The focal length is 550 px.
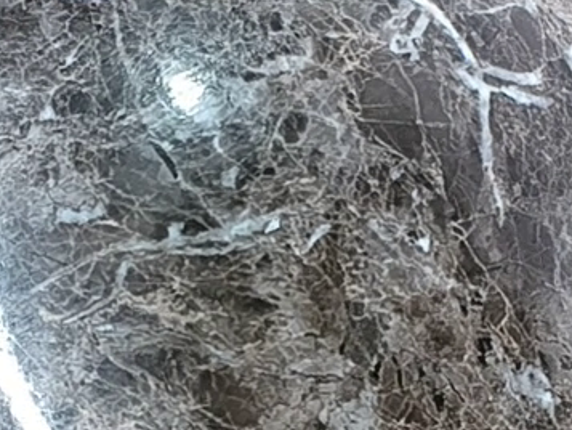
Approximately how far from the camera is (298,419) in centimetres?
14.4

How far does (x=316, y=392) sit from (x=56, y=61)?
0.14 metres

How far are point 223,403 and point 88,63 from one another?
0.12 m

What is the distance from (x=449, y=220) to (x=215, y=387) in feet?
0.27

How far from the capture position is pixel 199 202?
0.523 feet

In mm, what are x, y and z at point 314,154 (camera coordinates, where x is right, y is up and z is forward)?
(9, 18, 164)

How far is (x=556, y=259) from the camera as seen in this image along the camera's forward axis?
15.8 centimetres

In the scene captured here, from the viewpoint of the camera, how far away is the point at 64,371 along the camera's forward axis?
14.5 centimetres

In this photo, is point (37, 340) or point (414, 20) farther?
point (414, 20)

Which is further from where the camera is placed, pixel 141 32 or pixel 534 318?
pixel 141 32

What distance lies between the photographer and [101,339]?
14.8 cm

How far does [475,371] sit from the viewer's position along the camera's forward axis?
14.8 cm

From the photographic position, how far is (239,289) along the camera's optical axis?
0.15 m

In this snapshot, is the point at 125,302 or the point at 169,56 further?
the point at 169,56

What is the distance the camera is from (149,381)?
145mm

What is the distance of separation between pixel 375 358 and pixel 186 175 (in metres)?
0.08

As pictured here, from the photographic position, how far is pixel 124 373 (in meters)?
0.15

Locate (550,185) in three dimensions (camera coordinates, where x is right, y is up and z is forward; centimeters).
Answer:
(8.5, 1.1, 16.4)

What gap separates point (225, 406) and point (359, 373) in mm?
39

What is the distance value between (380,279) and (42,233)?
10.2cm

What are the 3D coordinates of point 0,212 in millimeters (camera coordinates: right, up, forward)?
(-90, 2, 157)
